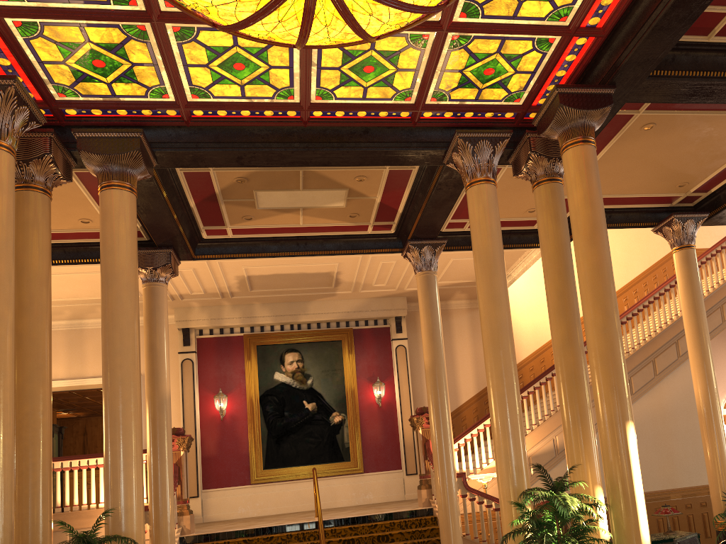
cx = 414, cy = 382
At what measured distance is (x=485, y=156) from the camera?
701cm

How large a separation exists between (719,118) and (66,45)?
24.1ft

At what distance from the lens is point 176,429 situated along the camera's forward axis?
1026 centimetres

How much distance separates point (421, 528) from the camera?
10074 mm

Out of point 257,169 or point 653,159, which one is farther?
point 653,159

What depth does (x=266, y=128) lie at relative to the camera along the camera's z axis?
6870 mm

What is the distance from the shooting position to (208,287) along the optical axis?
12651 millimetres

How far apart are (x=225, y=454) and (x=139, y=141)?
8700 mm

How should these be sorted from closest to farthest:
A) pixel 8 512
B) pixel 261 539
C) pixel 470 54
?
pixel 8 512, pixel 470 54, pixel 261 539

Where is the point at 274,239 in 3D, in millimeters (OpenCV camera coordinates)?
(-2284, -2325, 10089)

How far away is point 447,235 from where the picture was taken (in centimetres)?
1066

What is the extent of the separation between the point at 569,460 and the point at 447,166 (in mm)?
3909

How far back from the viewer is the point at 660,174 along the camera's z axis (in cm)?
927

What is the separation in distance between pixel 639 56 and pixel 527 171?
173 centimetres

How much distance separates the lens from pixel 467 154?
23.0ft

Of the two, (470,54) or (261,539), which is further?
(261,539)

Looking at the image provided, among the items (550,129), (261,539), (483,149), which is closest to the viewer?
(550,129)

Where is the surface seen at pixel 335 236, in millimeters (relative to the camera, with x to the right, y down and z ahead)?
(-1296, -2423, 10255)

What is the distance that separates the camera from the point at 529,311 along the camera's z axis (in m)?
15.9

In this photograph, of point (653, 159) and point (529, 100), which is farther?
point (653, 159)

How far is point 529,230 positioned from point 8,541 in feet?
29.1

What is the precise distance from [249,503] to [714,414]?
9.53m

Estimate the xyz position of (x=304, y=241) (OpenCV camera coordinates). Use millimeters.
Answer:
(-1809, -2335, 10230)
